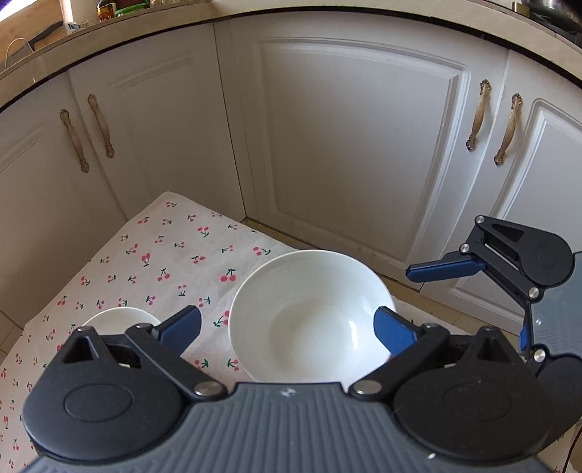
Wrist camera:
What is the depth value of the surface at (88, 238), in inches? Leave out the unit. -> 18.5
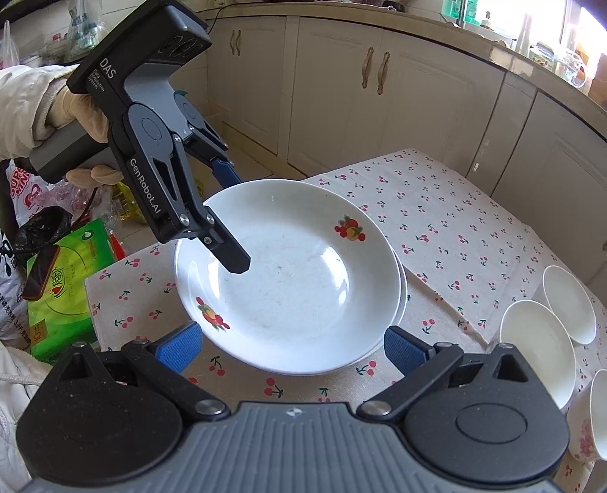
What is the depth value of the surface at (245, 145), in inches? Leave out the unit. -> 57.4
